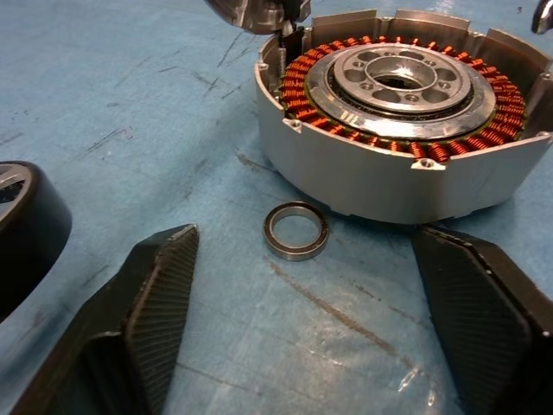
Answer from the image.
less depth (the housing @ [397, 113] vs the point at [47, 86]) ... the housing @ [397, 113]
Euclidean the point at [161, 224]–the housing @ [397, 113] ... 8.2cm
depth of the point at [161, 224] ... 11.3cm
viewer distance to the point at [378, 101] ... 10.2cm
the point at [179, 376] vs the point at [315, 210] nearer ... the point at [179, 376]
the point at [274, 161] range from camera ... 11.0cm
